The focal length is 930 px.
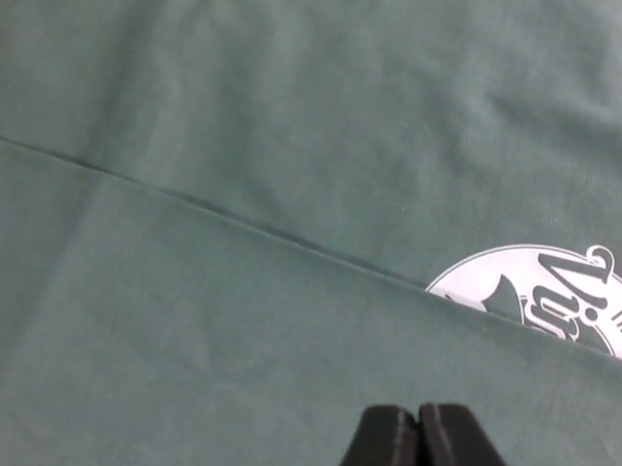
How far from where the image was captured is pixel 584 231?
277 millimetres

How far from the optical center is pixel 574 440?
0.254 meters

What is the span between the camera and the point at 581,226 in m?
0.277

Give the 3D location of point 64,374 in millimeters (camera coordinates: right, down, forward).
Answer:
(-70, 41, 273)

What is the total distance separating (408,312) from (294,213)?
47 mm

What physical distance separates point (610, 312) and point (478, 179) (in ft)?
0.187

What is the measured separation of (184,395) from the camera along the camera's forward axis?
0.268m

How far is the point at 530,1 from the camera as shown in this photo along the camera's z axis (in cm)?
30.8

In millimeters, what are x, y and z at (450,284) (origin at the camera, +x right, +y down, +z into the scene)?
(42, 15, 275)

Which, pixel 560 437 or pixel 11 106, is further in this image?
pixel 11 106

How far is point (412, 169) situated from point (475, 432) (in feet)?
0.624

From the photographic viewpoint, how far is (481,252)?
277 millimetres

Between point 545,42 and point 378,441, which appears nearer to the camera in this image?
point 378,441

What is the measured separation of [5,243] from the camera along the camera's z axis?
0.290 meters

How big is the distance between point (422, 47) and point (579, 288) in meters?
0.095

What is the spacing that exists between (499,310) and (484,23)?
0.327 feet

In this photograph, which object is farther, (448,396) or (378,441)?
(448,396)

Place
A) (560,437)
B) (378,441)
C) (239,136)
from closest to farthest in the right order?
(378,441)
(560,437)
(239,136)

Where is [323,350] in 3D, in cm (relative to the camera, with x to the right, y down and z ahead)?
(0.4, 3.4, 26.9)

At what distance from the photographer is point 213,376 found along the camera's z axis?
270mm

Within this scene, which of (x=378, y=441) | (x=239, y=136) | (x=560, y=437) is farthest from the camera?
(x=239, y=136)

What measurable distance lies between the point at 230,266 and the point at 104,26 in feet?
0.316

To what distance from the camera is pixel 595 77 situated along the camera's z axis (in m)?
0.295
